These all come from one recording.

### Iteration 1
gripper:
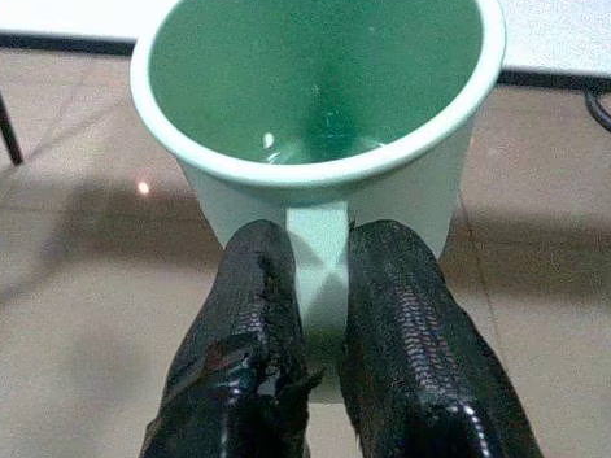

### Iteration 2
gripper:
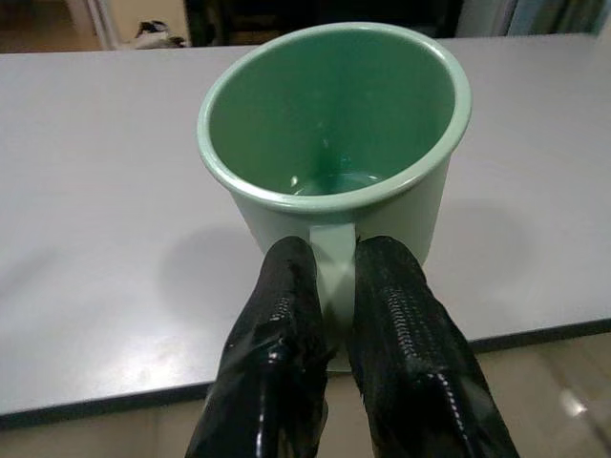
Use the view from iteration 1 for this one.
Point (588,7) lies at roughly 0.402 meters from the camera.
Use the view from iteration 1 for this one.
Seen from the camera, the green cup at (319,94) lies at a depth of 0.164 meters.
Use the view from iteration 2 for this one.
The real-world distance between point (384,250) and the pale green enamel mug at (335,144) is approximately 0.104 meters.
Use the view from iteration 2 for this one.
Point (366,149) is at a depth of 0.174 meters.
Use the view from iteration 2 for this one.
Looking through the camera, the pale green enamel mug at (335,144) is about 0.176 meters away.
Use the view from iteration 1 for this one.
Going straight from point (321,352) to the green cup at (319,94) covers 0.101 meters.
